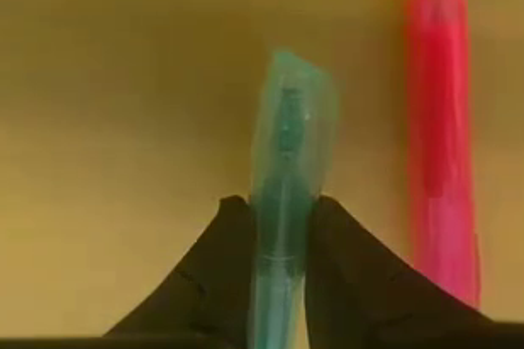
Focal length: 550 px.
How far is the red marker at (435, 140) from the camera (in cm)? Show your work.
True size ≈ 1.2 cm
Edge pixels: (407, 142), (469, 139)
Size in pixels = √((469 - 407)² + (142 - 139)²) = 62 px
Depth = focal length · true size / size in pixels = 550 · 1.2 / 62 = 10.6 cm
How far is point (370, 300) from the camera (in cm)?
6.6
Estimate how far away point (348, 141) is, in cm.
11.6
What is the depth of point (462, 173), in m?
0.112
